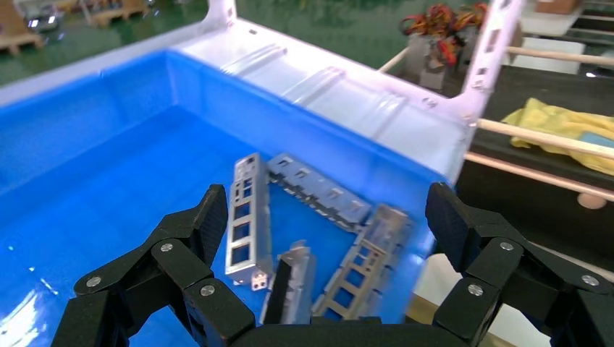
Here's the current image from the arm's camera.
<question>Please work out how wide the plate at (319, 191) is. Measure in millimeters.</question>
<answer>35</answer>
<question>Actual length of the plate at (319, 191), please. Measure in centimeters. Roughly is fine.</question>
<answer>12</answer>
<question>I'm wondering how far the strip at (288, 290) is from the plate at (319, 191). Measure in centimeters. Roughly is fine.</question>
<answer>11</answer>
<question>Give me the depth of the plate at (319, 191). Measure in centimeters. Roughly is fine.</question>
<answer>31</answer>
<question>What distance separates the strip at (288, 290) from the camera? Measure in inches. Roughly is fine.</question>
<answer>9</answer>
